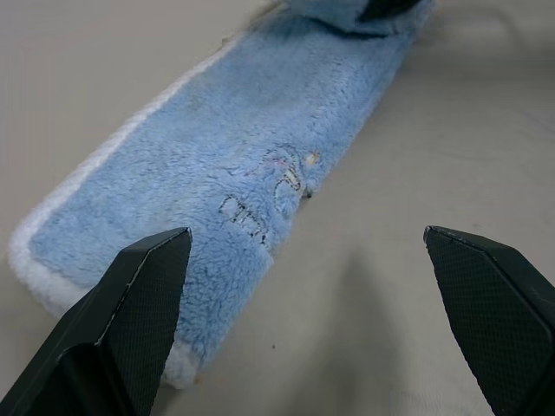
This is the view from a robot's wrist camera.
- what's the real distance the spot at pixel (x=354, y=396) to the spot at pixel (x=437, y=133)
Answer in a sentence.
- Between the spot at pixel (x=354, y=396) and the spot at pixel (x=437, y=133), the distance is 0.123 m.
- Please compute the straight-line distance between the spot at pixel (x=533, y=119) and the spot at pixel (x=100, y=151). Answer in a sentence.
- The spot at pixel (x=533, y=119) and the spot at pixel (x=100, y=151) sit about 0.202 m from each other.
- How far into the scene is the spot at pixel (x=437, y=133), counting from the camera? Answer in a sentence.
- From the lens, the spot at pixel (x=437, y=133) is about 0.163 m away.
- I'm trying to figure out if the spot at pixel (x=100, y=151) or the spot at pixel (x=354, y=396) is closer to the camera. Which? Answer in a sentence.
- Of the spot at pixel (x=354, y=396) and the spot at pixel (x=100, y=151), the one nearer the lens is the spot at pixel (x=354, y=396).
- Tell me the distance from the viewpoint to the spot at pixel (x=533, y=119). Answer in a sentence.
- The spot at pixel (x=533, y=119) lies at roughly 0.164 m from the camera.
